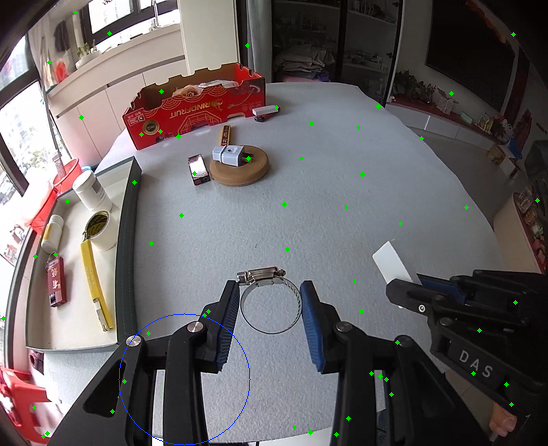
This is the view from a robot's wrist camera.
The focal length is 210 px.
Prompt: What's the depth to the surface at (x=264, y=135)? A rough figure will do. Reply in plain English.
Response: The camera is 0.35m from the surface at (x=264, y=135).

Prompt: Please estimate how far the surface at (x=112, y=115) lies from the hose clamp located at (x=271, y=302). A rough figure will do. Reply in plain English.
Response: About 1.50m.

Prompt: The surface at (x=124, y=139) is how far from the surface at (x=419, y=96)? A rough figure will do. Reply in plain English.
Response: About 2.18m.

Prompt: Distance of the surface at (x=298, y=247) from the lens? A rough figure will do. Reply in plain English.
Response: Approximately 0.22m.

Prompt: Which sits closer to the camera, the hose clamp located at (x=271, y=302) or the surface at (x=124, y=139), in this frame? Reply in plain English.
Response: The hose clamp located at (x=271, y=302) is closest.

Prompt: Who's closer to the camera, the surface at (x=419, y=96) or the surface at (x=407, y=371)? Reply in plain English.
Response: The surface at (x=407, y=371) is nearer.

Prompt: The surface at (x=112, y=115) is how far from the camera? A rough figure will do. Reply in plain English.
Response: The depth is 0.91m.

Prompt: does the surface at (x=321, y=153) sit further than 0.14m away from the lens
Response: Yes

